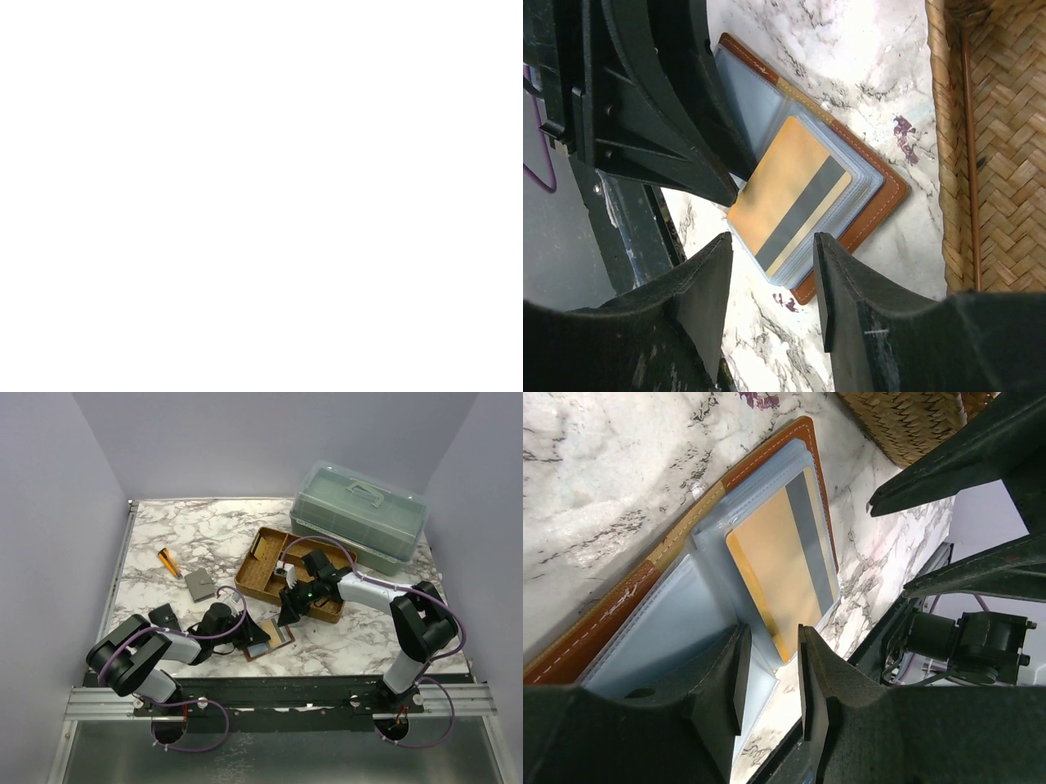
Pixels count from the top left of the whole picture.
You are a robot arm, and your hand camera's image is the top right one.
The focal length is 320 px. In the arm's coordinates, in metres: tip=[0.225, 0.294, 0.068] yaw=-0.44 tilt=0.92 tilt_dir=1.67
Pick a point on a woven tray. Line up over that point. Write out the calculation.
Woven tray: pixel (996, 163)
Where the gripper would land: (812, 227)
Offset right in the image ≈ 0.084 m
Offset up in the image ≈ 0.034 m
Image right, in the arm's axes = (cos(yaw), sin(yaw)) = (cos(-0.44), sin(-0.44)) = (0.905, -0.426)
Image up, in the arm's axes = (-sin(yaw), cos(yaw)) = (0.426, 0.905)
Move = offset right × image right + offset up × image up = 0.084 × (0.905, -0.426) + 0.034 × (0.426, 0.905) = (0.091, -0.005) m
New position = tip + move = (0.225, 0.294) + (0.091, -0.005) = (0.316, 0.289) m
Distance to move = √(0.091² + (-0.005)²) = 0.091 m
Lined up already (within 0.02 m)? 0.091 ≥ 0.02, so no
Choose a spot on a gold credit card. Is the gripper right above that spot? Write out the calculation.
Gold credit card: pixel (793, 197)
Where the gripper would land: (812, 227)
Offset right in the image ≈ -0.013 m
Offset up in the image ≈ 0.015 m
Image right, in the arm's axes = (cos(yaw), sin(yaw)) = (cos(-0.44), sin(-0.44)) = (0.905, -0.426)
Image up, in the arm's axes = (-sin(yaw), cos(yaw)) = (0.426, 0.905)
Move = offset right × image right + offset up × image up = -0.013 × (0.905, -0.426) + 0.015 × (0.426, 0.905) = (-0.005, 0.019) m
New position = tip + move = (0.225, 0.294) + (-0.005, 0.019) = (0.220, 0.313) m
Distance to move = √((-0.005)² + 0.019²) = 0.01965 m
Lined up (within 0.02 m)? 0.01965 < 0.02, so yes
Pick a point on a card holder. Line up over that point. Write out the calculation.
Card holder: pixel (892, 190)
Where the gripper would land: (812, 227)
Offset right in the image ≈ 0.041 m
Offset up in the image ≈ 0.021 m
Image right, in the arm's axes = (cos(yaw), sin(yaw)) = (cos(-0.44), sin(-0.44)) = (0.905, -0.426)
Image up, in the arm's axes = (-sin(yaw), cos(yaw)) = (0.426, 0.905)
Move = offset right × image right + offset up × image up = 0.041 × (0.905, -0.426) + 0.021 × (0.426, 0.905) = (0.046, 0.002) m
New position = tip + move = (0.225, 0.294) + (0.046, 0.002) = (0.271, 0.296) m
Distance to move = √(0.046² + 0.002²) = 0.046 m
Lined up already (within 0.02 m)? 0.046 ≥ 0.02, so no
